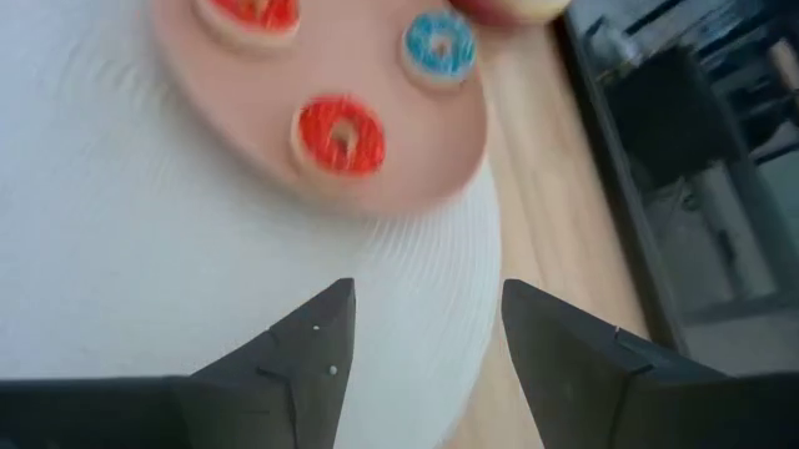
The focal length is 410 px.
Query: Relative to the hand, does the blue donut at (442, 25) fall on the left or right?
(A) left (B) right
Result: B
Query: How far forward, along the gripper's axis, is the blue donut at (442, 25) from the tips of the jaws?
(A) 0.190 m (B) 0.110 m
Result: A
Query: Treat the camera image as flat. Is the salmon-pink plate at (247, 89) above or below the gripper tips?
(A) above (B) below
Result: A
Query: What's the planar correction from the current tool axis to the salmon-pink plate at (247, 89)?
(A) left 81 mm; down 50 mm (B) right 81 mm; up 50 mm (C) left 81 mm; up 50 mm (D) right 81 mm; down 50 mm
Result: C
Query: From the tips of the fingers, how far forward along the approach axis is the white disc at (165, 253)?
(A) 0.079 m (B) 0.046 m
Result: B
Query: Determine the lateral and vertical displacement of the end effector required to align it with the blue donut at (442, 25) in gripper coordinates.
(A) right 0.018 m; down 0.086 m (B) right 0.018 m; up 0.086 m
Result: B
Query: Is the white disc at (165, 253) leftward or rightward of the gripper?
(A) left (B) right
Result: A
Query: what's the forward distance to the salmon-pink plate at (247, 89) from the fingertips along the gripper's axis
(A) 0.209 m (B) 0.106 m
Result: B
